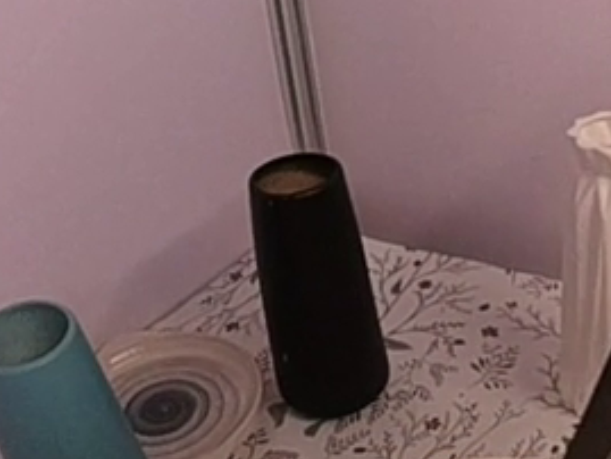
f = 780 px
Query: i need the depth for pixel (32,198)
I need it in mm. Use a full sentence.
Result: The distance from the camera to pixel (32,198) is 660 mm.
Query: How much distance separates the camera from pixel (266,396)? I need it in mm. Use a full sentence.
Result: The range from the camera to pixel (266,396) is 685 mm.
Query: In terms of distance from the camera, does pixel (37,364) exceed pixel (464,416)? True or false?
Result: False
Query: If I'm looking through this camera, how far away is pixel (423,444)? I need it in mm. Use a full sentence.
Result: The image puts pixel (423,444) at a depth of 603 mm.
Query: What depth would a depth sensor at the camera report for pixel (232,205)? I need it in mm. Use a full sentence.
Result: Pixel (232,205) appears at a camera distance of 873 mm.
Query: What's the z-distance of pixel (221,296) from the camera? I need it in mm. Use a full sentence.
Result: The distance from the camera to pixel (221,296) comes out to 833 mm.
